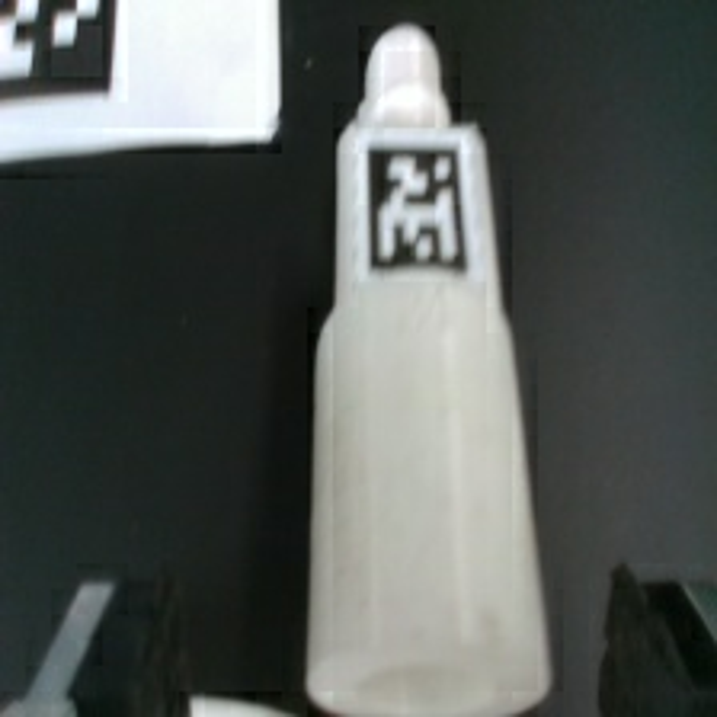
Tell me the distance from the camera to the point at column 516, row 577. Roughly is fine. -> 85 mm
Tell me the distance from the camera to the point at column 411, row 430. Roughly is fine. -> 87 mm
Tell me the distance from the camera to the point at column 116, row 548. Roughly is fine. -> 122 mm
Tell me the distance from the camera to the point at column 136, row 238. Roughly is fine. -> 139 mm
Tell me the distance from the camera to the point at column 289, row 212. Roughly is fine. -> 142 mm
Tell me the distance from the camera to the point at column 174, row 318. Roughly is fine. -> 134 mm
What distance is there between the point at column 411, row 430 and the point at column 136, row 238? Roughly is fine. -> 91 mm
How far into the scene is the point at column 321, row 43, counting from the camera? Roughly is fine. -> 153 mm
